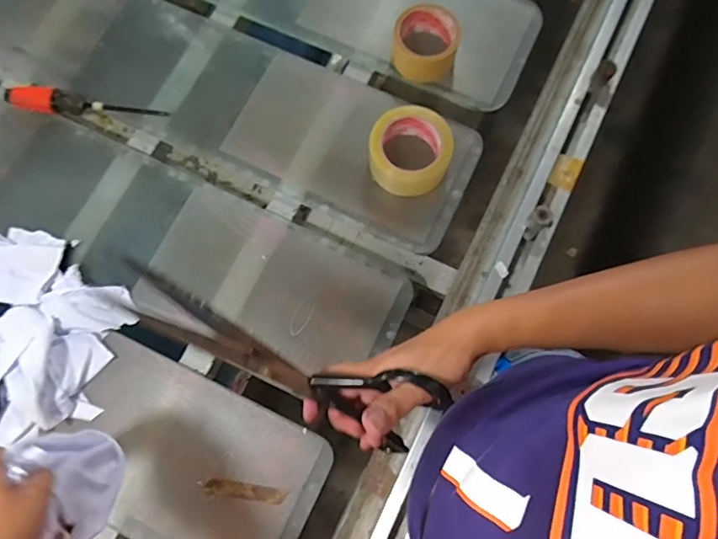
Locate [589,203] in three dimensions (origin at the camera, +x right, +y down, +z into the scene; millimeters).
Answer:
(712, -204, 1553)

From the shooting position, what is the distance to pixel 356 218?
2.203 feet

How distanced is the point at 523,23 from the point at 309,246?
0.43m

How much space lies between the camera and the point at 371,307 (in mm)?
650

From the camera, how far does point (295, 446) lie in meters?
0.61

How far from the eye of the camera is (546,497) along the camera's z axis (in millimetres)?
305

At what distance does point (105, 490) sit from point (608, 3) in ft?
2.92

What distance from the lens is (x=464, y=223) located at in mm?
1490

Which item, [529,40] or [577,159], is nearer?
[577,159]

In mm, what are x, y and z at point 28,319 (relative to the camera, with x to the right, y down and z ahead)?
(-406, 61, 617)

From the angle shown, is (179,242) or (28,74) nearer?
(179,242)

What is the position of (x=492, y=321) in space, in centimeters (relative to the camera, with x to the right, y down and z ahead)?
(10.4, 4.0, 39.0)

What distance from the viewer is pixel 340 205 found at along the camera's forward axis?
2.205 ft

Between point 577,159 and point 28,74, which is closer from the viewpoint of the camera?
point 577,159

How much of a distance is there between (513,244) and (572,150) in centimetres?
15.5

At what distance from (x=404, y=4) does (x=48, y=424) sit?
2.359 feet

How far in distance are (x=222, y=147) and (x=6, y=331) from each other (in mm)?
353

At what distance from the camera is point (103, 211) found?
0.67 metres

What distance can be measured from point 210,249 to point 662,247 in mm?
1489

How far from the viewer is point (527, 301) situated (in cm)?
40.2

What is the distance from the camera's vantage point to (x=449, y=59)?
703 millimetres
